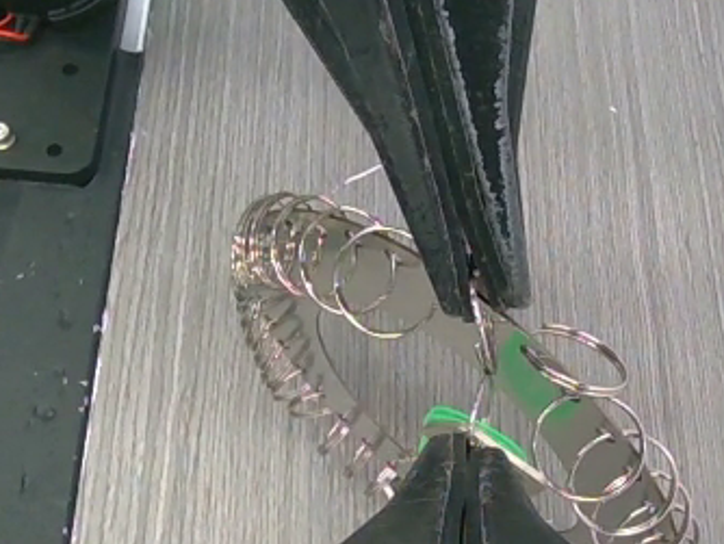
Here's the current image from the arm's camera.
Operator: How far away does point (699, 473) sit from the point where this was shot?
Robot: 32.6 centimetres.
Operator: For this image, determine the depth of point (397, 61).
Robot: 12.3 centimetres.
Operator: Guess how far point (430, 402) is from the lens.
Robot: 33.4 centimetres.
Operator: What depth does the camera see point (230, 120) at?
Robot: 38.7 centimetres.
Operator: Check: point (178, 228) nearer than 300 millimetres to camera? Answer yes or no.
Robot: No.
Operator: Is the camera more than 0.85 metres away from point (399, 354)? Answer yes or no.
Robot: No.
